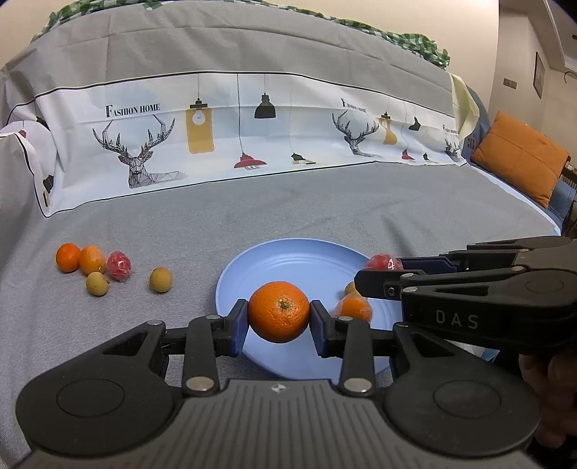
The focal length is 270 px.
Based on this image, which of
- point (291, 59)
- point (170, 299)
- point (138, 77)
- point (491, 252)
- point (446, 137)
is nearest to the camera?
point (491, 252)

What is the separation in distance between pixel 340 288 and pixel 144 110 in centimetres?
54.5

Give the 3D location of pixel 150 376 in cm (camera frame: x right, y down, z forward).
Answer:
(-3.5, 3.6, 5.9)

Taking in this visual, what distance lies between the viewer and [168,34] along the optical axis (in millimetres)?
441

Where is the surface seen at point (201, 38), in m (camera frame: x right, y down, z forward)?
(-0.190, -0.479, 0.478)

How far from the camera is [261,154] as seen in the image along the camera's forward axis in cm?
64.0

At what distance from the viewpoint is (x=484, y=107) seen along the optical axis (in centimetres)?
109.6

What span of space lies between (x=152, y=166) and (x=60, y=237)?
0.273 metres

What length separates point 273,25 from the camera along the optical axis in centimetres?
54.0

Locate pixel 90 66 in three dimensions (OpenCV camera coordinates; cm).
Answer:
(-42.1, -38.6, 38.0)

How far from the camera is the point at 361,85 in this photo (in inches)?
28.17

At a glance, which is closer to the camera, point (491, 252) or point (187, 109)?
point (491, 252)

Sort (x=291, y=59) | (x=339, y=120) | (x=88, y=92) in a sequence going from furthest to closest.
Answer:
(x=339, y=120), (x=291, y=59), (x=88, y=92)

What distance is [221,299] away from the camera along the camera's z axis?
245 mm

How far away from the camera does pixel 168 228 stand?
37.0 cm

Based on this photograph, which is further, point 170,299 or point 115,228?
point 115,228

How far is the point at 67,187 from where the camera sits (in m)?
0.426

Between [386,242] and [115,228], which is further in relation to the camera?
[386,242]

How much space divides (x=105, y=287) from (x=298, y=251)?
236mm

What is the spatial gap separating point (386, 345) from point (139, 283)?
0.273 m

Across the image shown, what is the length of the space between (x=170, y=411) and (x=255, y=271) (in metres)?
0.255

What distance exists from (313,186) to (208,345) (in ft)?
1.615

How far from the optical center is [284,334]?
0.443 ft
